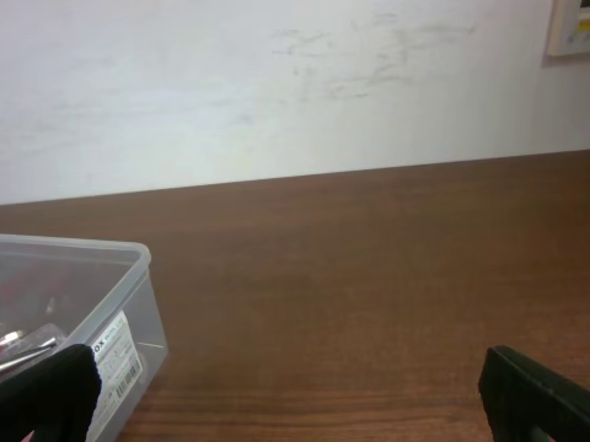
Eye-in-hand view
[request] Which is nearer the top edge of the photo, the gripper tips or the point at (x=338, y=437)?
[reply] the gripper tips
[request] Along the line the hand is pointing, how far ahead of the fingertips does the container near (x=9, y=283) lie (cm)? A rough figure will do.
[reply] 22
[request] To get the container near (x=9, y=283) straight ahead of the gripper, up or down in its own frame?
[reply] down
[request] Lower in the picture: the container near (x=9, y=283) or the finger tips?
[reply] the finger tips
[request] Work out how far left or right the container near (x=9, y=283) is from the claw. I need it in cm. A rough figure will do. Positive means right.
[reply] -25
